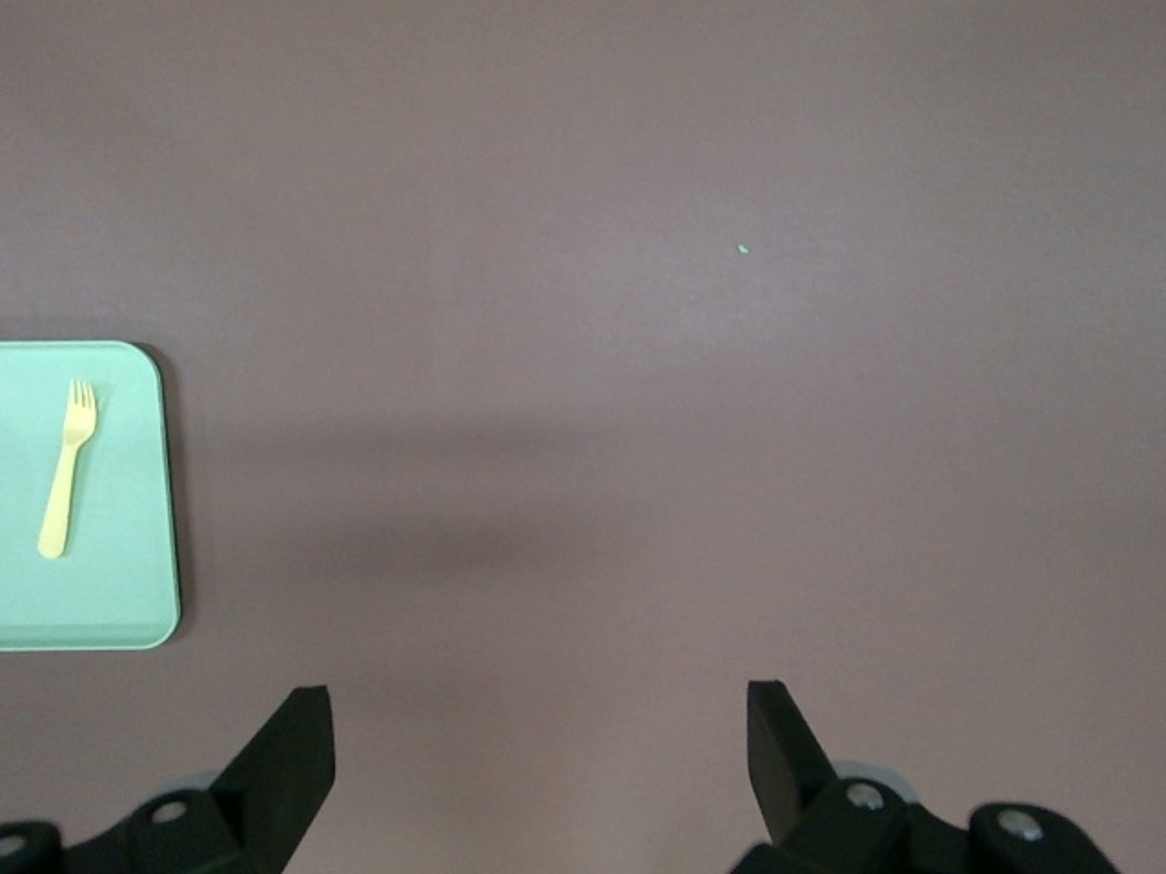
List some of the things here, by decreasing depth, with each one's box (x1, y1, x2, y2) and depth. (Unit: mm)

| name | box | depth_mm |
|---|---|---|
| mint green tray | [0, 342, 180, 650] | 608 |
| yellow fork | [38, 381, 97, 559] | 585 |

